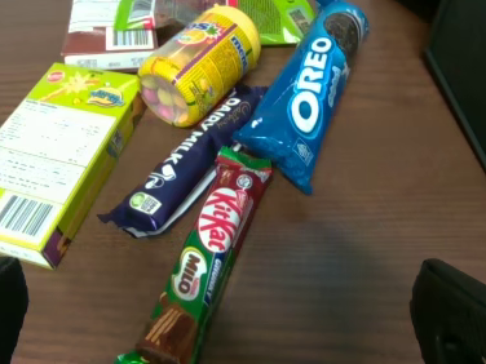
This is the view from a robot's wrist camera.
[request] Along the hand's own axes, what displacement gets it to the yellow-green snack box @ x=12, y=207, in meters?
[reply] 0.116 to the left, then 0.072 down, then 0.125 forward
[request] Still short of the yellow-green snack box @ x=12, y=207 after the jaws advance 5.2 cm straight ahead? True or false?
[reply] true
